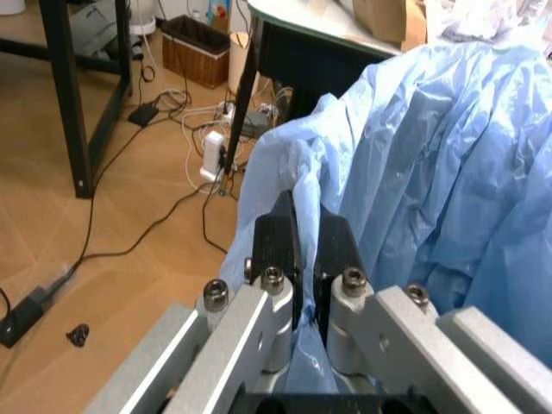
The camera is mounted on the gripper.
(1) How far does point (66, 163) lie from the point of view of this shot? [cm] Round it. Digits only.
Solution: 115
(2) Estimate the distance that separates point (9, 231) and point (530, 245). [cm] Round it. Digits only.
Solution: 128
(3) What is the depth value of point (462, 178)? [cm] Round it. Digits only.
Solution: 17
